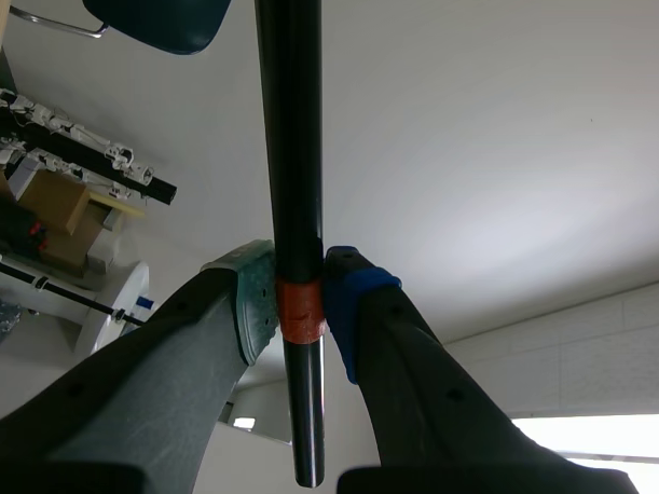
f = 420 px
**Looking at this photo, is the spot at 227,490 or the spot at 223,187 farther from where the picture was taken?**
The spot at 227,490

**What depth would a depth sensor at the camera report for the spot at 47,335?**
220 centimeters

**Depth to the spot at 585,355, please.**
168 centimeters

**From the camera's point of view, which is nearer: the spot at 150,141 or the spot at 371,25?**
The spot at 371,25

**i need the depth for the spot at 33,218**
190 centimeters

